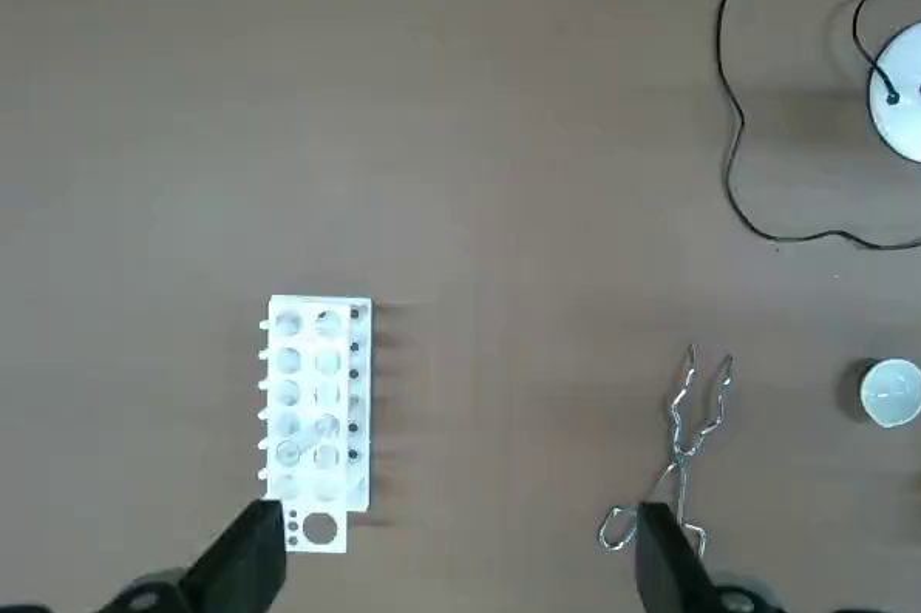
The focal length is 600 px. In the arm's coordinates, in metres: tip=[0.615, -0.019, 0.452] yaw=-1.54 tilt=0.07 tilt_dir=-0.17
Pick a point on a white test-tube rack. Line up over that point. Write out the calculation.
White test-tube rack: pixel (316, 416)
Going straight down, the gripper lands at: (490, 340)
Offset right in the image ≈ -0.150 m
Offset up in the image ≈ -0.056 m
Image right, in the arm's axes = (cos(yaw), sin(yaw)) = (cos(-1.54), sin(-1.54)) = (0.031, -1.000)
Image up, in the arm's axes = (-sin(yaw), cos(yaw)) = (1.000, 0.031)
Move = offset right × image right + offset up × image up = -0.150 × (0.031, -1.000) + (-0.056) × (1.000, 0.031) = (-0.061, 0.148) m
New position = tip + move = (0.615, -0.019) + (-0.061, 0.148) = (0.554, 0.129) m
Distance to move = √((-0.061)² + 0.148²) = 0.160 m
Lined up before moving (within 0.02 m)? 0.160 ≥ 0.02, so no
